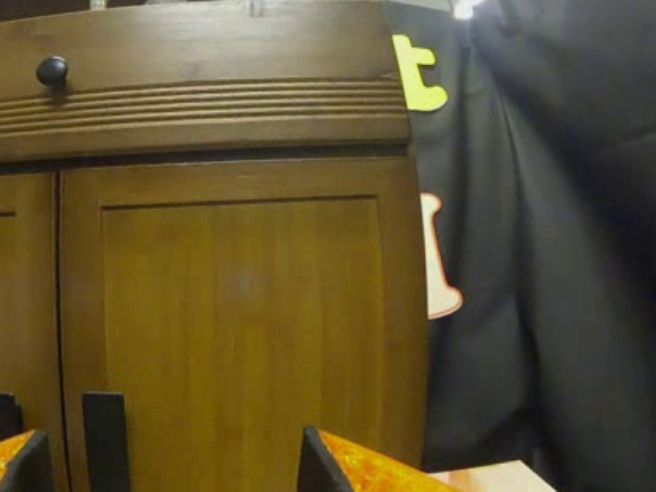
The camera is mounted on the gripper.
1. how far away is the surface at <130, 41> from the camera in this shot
Approximately 356 millimetres.
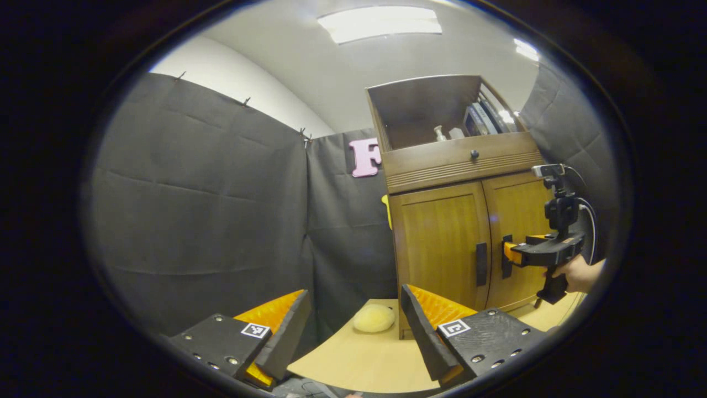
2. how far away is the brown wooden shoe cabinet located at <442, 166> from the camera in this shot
Approximately 390 millimetres.
